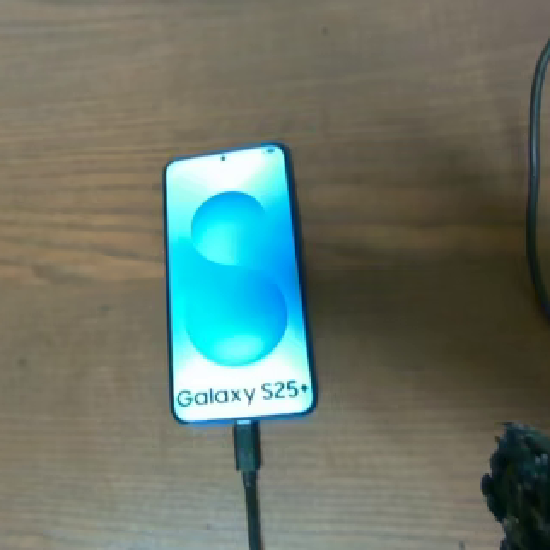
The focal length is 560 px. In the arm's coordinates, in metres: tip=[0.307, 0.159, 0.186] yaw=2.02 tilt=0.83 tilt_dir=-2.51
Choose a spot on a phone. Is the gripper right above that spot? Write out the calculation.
Phone: pixel (238, 323)
Where the gripper would land: (280, 506)
Offset right in the image ≈ -0.016 m
Offset up in the image ≈ 0.091 m
Image right, in the arm's axes = (cos(yaw), sin(yaw)) = (cos(2.02), sin(2.02)) = (-0.434, 0.901)
Image up, in the arm's axes = (-sin(yaw), cos(yaw)) = (-0.901, -0.434)
Move = offset right * image right + offset up * image up = -0.016 * (-0.434, 0.901) + 0.091 * (-0.901, -0.434) = (-0.075, -0.054) m
Goal = tip + move = (0.307, 0.159) + (-0.075, -0.054) = (0.232, 0.105) m
Distance to move = sqrt((-0.075)^2 + (-0.054)^2) = 0.092 m
Lined up (within 0.02 m)? 0.092 >= 0.02, so no
